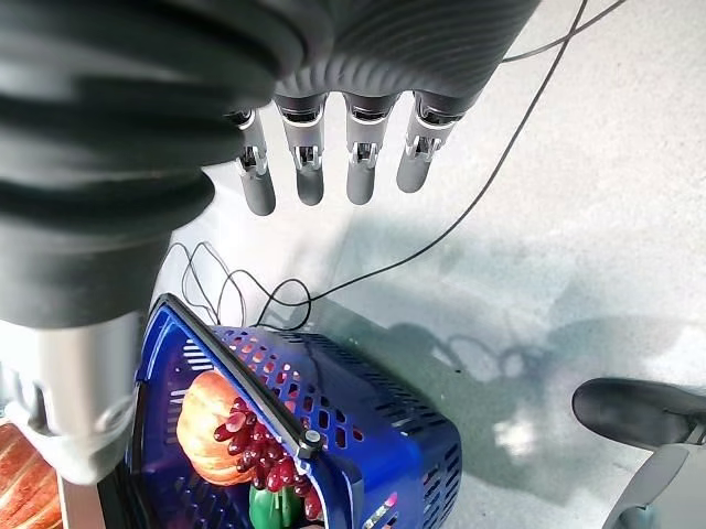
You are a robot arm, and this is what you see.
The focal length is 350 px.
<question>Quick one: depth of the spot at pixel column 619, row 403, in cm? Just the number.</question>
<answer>41.5</answer>
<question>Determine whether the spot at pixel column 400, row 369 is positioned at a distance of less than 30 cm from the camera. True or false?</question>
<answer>false</answer>
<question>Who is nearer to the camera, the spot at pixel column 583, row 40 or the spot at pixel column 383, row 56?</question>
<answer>spot at pixel column 383, row 56</answer>
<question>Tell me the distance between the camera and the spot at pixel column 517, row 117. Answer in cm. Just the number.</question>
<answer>55.0</answer>
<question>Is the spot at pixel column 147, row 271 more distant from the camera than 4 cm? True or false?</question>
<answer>true</answer>
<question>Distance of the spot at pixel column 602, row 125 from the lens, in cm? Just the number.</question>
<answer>47.8</answer>
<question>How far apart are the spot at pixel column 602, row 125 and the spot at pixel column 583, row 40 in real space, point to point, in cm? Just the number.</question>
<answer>13.5</answer>
